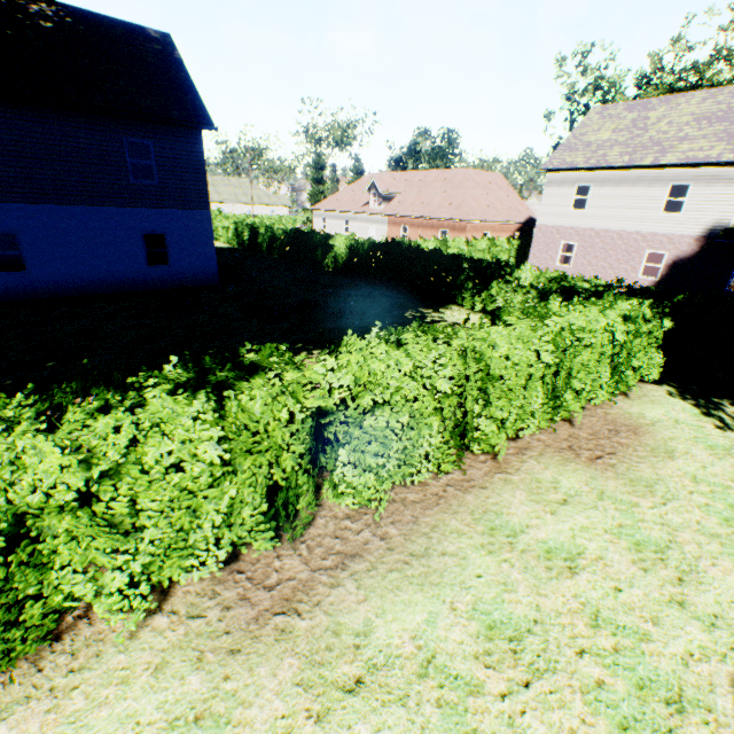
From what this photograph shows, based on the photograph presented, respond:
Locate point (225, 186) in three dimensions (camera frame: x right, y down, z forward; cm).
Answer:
(-2682, -3421, 6950)

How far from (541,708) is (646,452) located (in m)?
5.51

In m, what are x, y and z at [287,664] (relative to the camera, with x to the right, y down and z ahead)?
(-0.76, 2.84, 3.50)

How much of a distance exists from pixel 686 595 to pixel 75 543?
6543mm

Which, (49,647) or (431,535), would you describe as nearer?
(49,647)

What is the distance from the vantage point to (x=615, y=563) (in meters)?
4.71

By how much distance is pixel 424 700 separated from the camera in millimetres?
3299

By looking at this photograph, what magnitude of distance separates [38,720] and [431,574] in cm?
380

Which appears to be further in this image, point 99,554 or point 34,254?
point 34,254

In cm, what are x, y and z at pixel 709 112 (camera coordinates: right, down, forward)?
(1908, -1416, 2045)

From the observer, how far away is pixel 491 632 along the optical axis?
3.86 meters

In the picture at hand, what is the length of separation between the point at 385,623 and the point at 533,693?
1.46 m

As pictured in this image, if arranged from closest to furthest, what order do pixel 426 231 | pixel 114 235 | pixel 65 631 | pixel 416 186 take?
pixel 65 631
pixel 114 235
pixel 426 231
pixel 416 186

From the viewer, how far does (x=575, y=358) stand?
23.4ft

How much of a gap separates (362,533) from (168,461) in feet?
8.99

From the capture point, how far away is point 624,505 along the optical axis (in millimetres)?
5691

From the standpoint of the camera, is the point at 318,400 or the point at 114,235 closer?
the point at 318,400

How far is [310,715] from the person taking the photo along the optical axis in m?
3.16

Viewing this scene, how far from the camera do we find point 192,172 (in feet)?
53.9

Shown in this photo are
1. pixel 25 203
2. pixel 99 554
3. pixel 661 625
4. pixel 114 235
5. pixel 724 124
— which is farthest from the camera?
pixel 724 124

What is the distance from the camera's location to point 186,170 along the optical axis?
53.4ft

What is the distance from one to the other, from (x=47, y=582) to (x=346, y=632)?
9.23 ft

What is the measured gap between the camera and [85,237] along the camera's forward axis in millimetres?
14953
